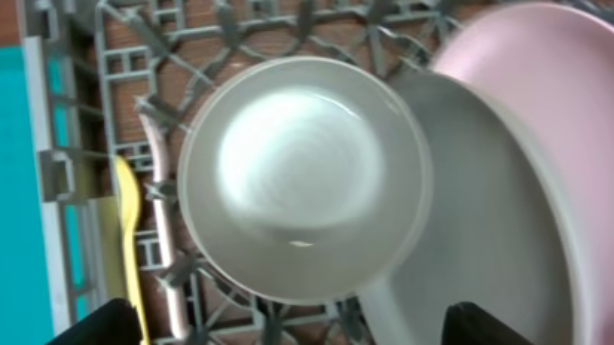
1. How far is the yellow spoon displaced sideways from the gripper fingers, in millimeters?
left: 110
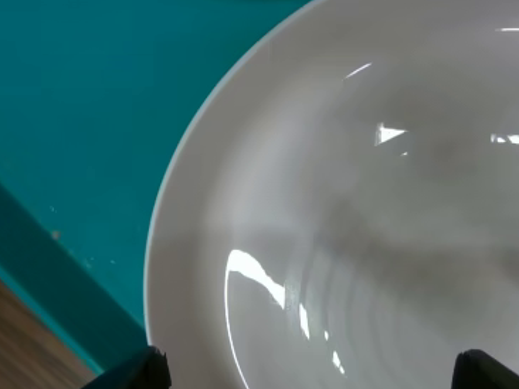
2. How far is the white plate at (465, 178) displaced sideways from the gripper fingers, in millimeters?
right: 41
